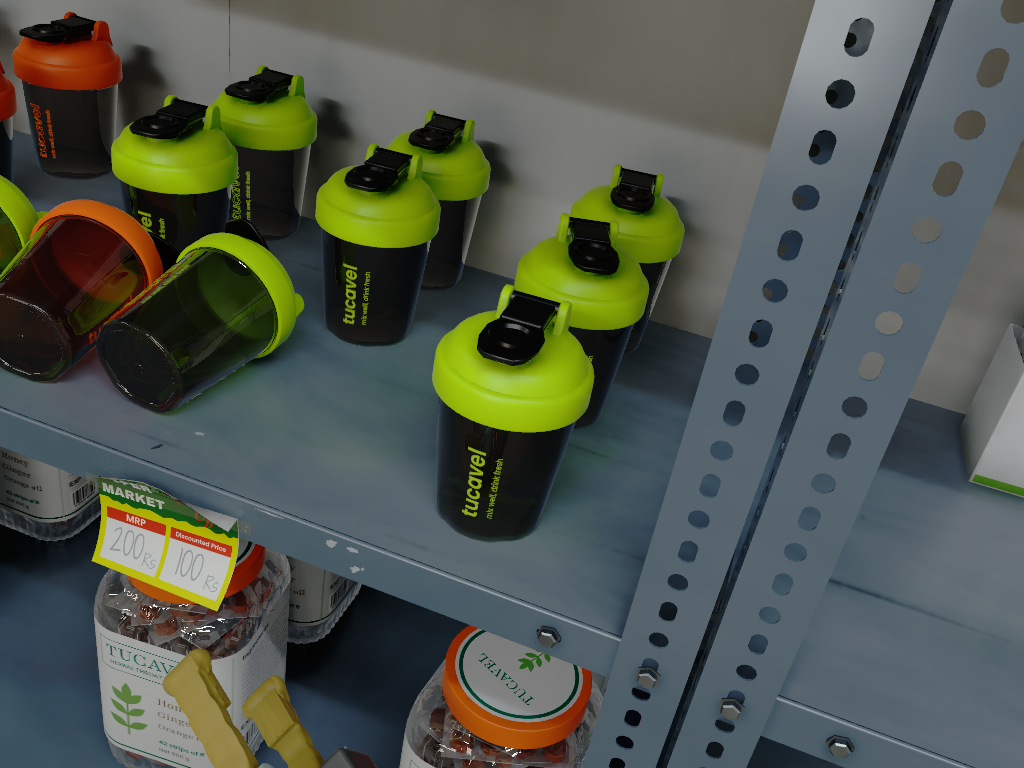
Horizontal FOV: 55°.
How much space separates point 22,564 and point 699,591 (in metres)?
0.854

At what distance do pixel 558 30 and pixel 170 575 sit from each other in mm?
562

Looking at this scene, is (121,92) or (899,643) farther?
(121,92)

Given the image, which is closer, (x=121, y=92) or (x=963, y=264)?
(x=963, y=264)

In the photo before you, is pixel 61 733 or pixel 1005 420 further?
pixel 61 733

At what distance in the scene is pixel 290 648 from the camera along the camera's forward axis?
103.8 centimetres

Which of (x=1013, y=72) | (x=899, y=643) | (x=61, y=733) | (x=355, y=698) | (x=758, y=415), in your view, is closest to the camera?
(x=1013, y=72)

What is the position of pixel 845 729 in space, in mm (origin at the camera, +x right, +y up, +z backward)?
(179, -185, -526)

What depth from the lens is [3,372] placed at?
672 millimetres

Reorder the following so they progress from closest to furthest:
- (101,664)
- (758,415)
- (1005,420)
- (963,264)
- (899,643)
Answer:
1. (963,264)
2. (758,415)
3. (899,643)
4. (1005,420)
5. (101,664)

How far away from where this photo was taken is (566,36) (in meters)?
0.871

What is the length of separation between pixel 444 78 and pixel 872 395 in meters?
0.615

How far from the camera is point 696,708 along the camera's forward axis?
1.810 feet

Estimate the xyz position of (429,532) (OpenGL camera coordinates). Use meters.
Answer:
(-0.051, -0.091, -0.602)

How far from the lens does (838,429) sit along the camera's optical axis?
0.446 metres

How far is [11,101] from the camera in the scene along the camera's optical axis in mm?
819

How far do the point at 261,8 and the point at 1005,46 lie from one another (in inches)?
30.41

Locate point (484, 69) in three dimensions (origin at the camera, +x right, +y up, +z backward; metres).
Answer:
(-0.025, 0.291, -0.910)

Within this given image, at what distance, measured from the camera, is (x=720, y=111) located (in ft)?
2.811

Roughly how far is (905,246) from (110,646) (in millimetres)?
685

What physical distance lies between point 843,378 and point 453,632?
0.746m

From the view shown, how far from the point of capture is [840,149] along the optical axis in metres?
0.391

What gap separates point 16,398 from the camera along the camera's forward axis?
0.650 m
